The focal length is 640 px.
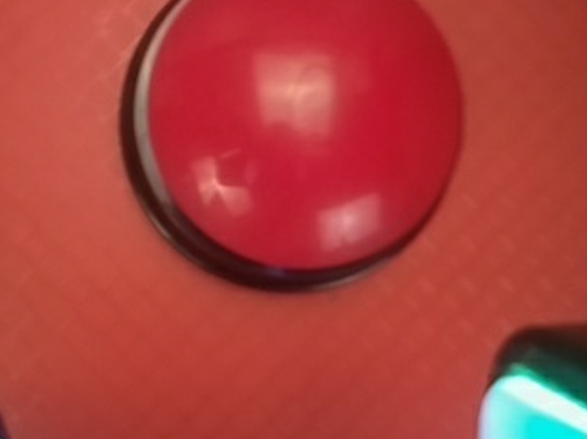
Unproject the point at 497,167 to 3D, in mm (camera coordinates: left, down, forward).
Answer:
(-59, -15, 184)

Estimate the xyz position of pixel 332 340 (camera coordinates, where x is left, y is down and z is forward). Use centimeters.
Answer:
(-1.1, 3.4, 17.9)

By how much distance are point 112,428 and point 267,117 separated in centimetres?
9.7

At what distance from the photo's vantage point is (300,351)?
17.8 centimetres

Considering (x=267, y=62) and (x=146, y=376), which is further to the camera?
(x=146, y=376)

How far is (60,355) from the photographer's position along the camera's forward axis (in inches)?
6.70

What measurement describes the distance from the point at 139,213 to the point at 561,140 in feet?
0.405

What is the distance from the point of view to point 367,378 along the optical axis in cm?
18.1

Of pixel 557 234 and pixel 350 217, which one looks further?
pixel 557 234

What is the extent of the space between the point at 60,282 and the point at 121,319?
0.064 ft

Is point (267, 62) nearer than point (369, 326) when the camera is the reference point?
Yes

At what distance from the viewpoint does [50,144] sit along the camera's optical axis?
16.8 centimetres

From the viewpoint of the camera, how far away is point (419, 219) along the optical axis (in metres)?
0.155

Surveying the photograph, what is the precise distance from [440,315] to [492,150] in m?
0.050

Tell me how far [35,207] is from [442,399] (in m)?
0.126

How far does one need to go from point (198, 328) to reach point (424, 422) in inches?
2.75

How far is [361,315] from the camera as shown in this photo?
180 millimetres

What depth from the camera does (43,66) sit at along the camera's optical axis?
0.168 meters

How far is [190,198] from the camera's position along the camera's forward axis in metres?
0.139

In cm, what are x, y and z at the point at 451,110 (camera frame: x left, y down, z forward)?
(-3.8, -2.6, 15.4)

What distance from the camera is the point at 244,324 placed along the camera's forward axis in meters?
0.176
